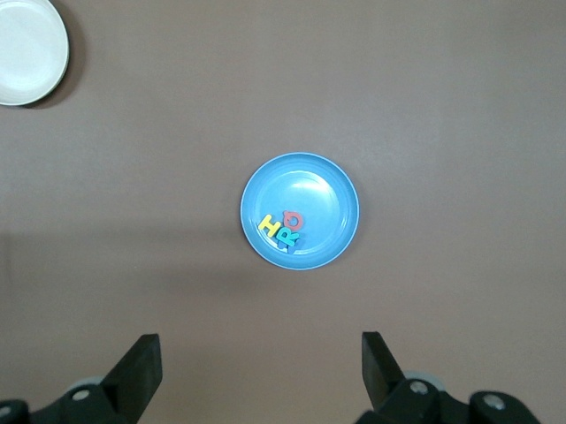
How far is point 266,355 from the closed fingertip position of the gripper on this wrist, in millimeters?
498

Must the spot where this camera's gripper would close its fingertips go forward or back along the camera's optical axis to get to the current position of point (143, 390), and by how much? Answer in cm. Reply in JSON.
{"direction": "back", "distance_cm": 3.3}

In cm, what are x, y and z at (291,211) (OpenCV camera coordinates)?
(1.1, -0.3, 58.9)

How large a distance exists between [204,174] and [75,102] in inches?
10.22

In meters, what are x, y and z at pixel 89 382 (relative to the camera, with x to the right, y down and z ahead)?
(-0.366, 0.319, 0.636)

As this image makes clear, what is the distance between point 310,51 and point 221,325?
1.650 ft

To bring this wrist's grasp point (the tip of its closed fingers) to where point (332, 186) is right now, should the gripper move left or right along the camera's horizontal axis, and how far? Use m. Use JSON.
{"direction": "right", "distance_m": 0.092}

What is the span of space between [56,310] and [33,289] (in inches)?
2.25

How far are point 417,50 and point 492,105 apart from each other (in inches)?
6.10

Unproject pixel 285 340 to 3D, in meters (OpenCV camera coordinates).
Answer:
(0.000, 0.230, 0.616)

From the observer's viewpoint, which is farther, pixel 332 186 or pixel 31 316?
pixel 31 316

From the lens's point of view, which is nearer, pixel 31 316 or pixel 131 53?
pixel 131 53

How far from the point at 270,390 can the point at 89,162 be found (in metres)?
0.53

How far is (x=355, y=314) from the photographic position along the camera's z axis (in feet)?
1.99

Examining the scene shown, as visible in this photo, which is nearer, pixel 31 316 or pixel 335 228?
pixel 335 228

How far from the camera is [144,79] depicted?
0.59m

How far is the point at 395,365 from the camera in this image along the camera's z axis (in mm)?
119

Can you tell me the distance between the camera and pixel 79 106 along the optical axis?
594 millimetres

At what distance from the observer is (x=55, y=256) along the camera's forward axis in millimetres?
618

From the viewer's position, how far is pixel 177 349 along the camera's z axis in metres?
0.62

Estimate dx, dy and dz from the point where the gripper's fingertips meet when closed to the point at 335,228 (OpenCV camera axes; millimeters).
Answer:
(97, -34, 423)

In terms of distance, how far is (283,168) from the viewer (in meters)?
0.58

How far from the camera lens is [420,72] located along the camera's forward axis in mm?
569

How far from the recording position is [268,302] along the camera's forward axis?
2.005ft

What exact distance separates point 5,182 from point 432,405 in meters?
0.76
